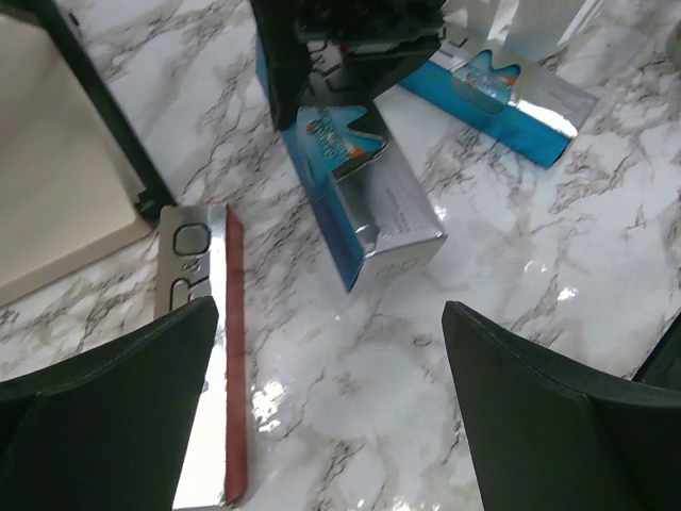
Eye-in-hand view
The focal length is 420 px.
Operator: Distance of point (x=23, y=117) from the lens?
Options: 919 mm | 329 mm | 550 mm
Robot: 329 mm
Operator: Tell me the distance between the camera and point (x=384, y=418).
Options: 575 mm | 1181 mm | 280 mm
Robot: 280 mm
Operator: I need to know if point (x=115, y=93) is closer than 200 mm to the camera.
Options: No | Yes
Robot: No
Operator: How much distance separates the camera from point (x=662, y=205)?
Options: 205 mm | 329 mm
Robot: 329 mm
